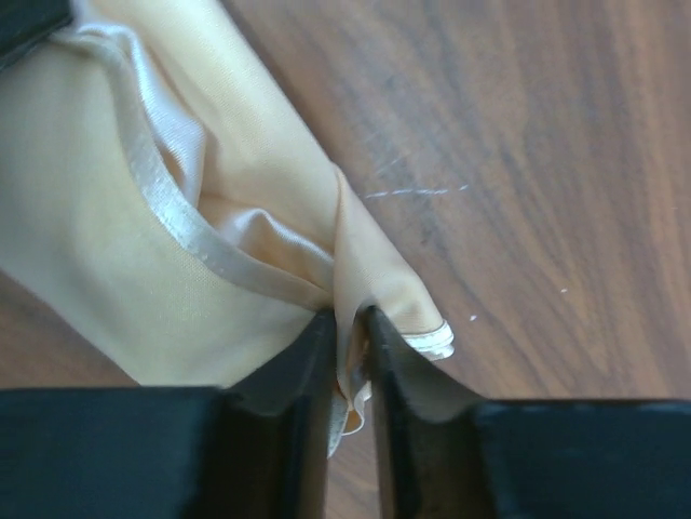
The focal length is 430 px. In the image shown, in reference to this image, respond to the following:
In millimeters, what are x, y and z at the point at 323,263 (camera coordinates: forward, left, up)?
(137, 10, 1)

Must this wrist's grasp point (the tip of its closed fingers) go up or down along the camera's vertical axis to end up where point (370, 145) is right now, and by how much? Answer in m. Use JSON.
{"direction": "up", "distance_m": 0.056}

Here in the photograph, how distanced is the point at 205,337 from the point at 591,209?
14.3 cm

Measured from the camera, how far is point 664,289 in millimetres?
173

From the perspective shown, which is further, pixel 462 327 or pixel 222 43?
pixel 462 327

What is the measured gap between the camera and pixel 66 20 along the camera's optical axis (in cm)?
10.4

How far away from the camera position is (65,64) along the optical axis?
0.108 meters

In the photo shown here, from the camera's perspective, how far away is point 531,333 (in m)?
0.173

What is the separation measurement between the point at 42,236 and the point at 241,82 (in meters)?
0.074

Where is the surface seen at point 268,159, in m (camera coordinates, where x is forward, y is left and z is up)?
(0.124, 0.025, 0.031)

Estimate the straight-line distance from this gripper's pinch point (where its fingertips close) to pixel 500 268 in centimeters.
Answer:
5.9

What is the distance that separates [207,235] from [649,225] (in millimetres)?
159

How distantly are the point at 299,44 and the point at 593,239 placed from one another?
0.407 feet

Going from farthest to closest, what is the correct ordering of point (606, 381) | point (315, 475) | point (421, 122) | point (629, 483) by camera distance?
point (606, 381)
point (421, 122)
point (315, 475)
point (629, 483)

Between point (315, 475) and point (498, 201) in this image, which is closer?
point (315, 475)

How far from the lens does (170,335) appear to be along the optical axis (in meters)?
0.138

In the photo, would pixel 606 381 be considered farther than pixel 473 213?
Yes

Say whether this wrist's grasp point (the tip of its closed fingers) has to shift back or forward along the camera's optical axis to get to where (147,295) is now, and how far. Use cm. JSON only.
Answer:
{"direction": "back", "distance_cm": 1.8}

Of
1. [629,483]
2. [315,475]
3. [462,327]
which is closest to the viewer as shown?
[629,483]

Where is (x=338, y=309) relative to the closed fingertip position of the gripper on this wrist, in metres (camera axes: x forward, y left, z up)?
(-0.011, 0.004, 0.004)

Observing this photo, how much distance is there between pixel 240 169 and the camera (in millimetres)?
125

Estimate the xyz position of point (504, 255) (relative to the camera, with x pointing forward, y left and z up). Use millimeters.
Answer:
(156, -55, 4)

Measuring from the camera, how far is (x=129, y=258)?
0.126 metres

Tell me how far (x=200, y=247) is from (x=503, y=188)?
101 mm

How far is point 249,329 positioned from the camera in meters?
0.140

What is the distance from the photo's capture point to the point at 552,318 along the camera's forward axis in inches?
6.72

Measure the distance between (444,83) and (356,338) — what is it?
0.276 ft
